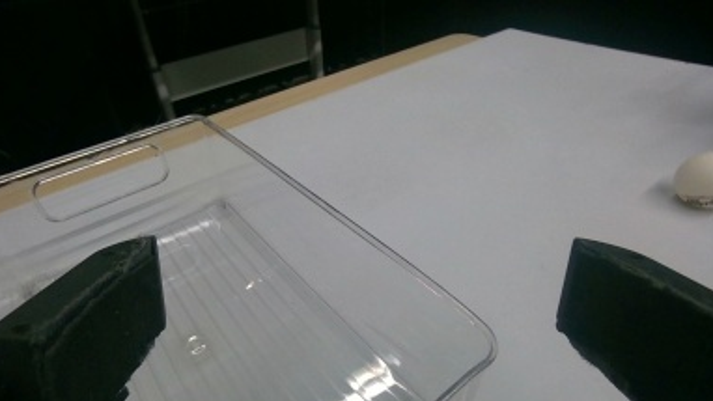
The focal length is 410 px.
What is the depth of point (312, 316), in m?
0.24
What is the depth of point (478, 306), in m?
0.24
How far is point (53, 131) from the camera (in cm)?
130.2
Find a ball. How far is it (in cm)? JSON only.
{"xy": [699, 178], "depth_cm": 28.0}
